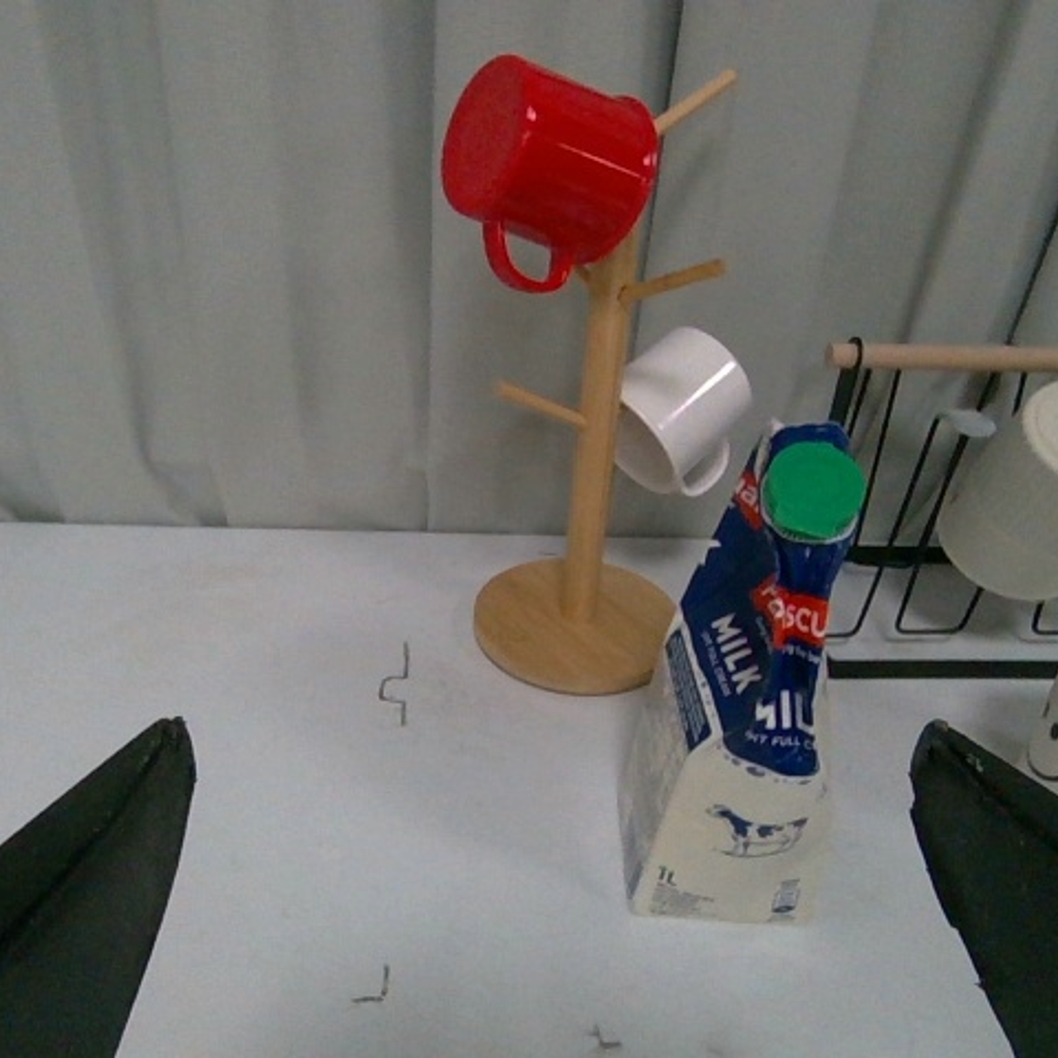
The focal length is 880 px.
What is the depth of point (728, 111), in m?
0.448
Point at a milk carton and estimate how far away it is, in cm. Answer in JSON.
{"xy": [724, 794], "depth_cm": 31.3}
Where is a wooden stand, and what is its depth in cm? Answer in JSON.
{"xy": [576, 627], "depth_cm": 52.4}
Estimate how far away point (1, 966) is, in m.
0.066
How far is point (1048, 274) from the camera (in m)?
0.500
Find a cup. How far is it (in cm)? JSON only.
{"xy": [547, 155], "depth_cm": 34.9}
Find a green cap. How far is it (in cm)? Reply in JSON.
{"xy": [816, 486], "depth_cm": 27.6}
